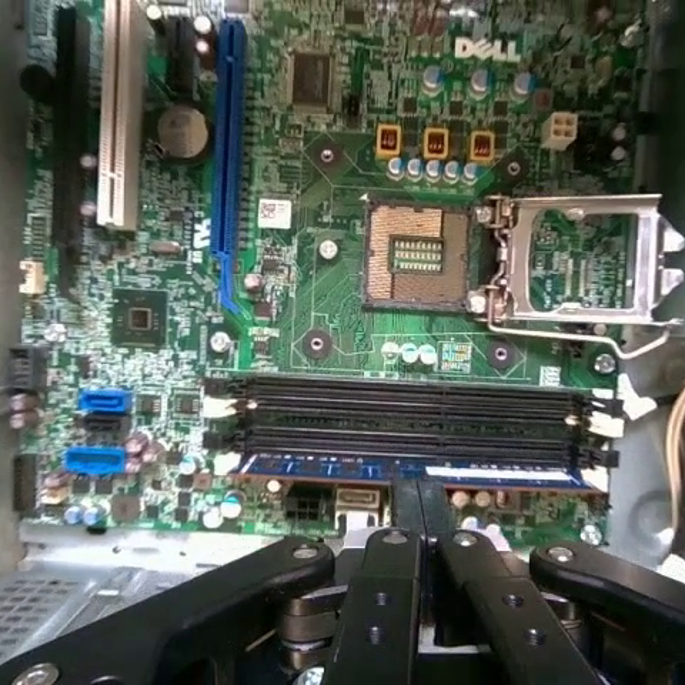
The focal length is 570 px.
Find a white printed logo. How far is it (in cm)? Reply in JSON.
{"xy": [497, 50], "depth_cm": 22.3}
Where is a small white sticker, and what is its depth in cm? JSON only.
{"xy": [276, 213], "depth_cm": 22.4}
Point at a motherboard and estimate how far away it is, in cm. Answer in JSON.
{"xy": [263, 253], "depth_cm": 22.5}
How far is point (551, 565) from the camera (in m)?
0.107
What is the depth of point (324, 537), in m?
0.232
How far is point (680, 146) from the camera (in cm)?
21.1
